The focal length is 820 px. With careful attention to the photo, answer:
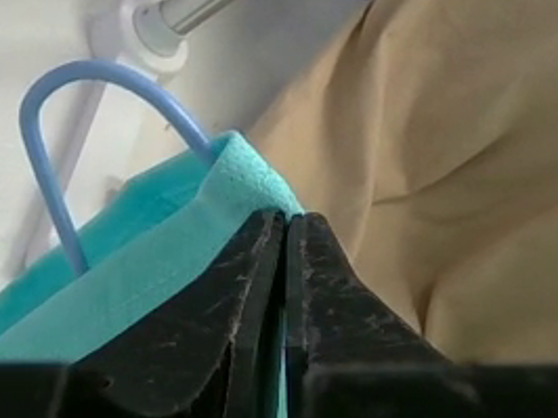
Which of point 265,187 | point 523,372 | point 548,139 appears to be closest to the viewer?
point 523,372

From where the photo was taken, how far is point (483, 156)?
0.563 m

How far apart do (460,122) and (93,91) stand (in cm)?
24.6

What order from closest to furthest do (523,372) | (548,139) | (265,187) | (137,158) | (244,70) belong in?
1. (523,372)
2. (265,187)
3. (137,158)
4. (548,139)
5. (244,70)

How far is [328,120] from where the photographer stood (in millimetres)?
532

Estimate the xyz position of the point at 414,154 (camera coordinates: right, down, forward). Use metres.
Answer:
(0.095, -0.039, 0.570)

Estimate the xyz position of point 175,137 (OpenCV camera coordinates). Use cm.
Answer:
(-6.4, -4.5, 51.5)

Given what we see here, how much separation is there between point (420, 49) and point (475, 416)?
545 mm

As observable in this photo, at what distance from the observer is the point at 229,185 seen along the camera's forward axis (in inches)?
6.25

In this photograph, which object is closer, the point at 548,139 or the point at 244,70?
the point at 548,139

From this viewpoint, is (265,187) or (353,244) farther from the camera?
(353,244)

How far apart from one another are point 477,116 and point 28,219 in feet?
0.987

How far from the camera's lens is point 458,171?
1.873 ft

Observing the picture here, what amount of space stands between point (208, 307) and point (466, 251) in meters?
0.484

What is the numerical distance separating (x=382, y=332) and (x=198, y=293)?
1.00 inches

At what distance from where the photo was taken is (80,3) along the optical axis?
19.68 inches

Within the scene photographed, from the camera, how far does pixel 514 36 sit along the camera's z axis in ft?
1.767

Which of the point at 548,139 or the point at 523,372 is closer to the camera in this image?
the point at 523,372

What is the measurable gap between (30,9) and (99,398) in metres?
0.463

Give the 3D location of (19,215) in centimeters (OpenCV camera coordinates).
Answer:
(-12.7, 0.2, 41.0)

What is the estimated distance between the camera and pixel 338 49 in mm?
544

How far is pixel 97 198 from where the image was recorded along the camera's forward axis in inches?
16.72

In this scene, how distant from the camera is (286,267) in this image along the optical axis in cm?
11.7
